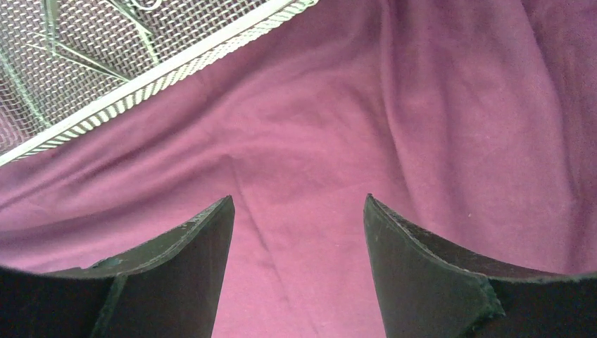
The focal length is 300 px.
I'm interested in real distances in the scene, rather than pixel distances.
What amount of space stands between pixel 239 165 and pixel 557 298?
0.245 m

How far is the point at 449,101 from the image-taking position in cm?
21.3

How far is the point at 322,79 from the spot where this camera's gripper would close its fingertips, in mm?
117

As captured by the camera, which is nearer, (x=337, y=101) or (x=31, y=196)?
(x=337, y=101)

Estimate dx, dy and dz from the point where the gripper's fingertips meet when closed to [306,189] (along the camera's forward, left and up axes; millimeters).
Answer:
(111, -6, 0)

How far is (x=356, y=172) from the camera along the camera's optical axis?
24.5 cm

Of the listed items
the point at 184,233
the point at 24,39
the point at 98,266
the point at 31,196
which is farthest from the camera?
the point at 31,196

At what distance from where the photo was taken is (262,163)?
0.861 ft

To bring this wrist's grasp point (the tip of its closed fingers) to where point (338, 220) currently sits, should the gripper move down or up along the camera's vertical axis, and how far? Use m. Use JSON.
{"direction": "down", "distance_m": 0.027}

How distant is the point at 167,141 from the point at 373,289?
23.2 centimetres

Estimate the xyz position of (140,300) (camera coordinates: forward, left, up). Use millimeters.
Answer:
(62, 33, -27)

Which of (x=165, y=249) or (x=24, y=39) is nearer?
(x=165, y=249)

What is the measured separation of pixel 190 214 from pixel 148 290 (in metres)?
0.245

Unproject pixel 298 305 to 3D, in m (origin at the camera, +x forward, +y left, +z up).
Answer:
(0.302, 0.003, -0.137)

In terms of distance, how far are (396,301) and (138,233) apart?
30.4 centimetres

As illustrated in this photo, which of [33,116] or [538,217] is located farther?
[33,116]

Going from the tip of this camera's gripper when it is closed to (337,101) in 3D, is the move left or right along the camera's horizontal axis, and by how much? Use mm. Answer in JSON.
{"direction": "right", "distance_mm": 29}

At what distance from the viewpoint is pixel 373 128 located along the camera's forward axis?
231mm

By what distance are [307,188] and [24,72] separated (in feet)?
0.976

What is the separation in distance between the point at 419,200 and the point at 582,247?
120mm

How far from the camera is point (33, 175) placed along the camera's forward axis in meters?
0.333

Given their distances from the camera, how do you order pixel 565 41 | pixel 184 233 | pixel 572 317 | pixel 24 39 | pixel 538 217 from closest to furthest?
pixel 572 317 < pixel 184 233 < pixel 565 41 < pixel 538 217 < pixel 24 39

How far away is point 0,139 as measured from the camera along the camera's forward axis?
0.326 m

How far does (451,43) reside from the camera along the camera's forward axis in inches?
7.94

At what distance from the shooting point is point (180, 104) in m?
0.264

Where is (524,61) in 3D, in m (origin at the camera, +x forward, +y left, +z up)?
(0.195, -0.145, 0.070)

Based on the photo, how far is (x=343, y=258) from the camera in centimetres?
27.3
